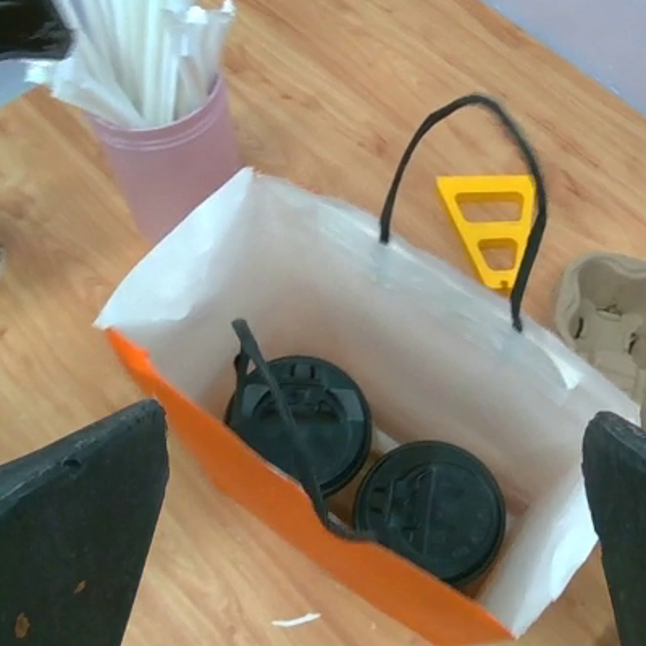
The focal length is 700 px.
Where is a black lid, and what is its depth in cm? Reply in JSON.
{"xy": [430, 498], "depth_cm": 40.8}
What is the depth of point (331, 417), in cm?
42.0
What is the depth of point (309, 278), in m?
0.381
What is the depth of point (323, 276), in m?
0.377
